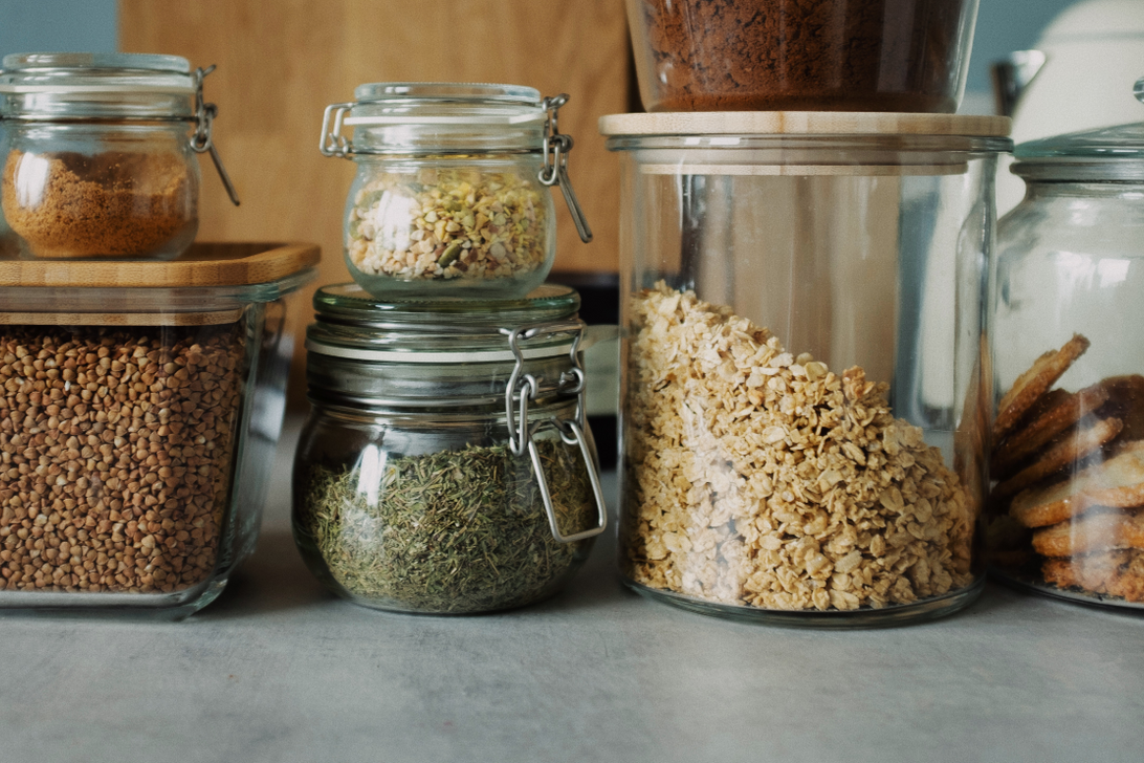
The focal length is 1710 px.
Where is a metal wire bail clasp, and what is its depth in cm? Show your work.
Location: (568, 427)
Edge pixels: (529, 326), (577, 540)
Size in the image = sqrt((577 - 529)^2 + (540 - 326)^2) = 219 px
Physical size: about 7.3 cm
Distance from the camera = focal length * physical size / size in the image = 1710 * 7.3 / 219 = 57.0 cm
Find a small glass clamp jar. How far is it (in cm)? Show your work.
Location: (447, 451)
Edge pixels: (441, 300), (451, 614)
Size in the image = sqrt((451 - 441)^2 + (614 - 300)^2) = 314 px
Physical size: about 10.5 cm
Distance from the camera = focal length * physical size / size in the image = 1710 * 10.5 / 314 = 57.2 cm
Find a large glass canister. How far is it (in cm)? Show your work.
Location: (804, 363)
Edge pixels: (804, 622), (809, 113)
Size in the image = sqrt((809 - 804)^2 + (622 - 113)^2) = 509 px
Physical size: about 17.1 cm
Distance from the camera = focal length * physical size / size in the image = 1710 * 17.1 / 509 = 57.4 cm
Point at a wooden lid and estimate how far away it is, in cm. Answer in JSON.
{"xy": [67, 273], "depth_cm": 54.7}
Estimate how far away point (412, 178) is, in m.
0.580
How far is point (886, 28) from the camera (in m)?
0.563
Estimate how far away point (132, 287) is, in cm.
54.9
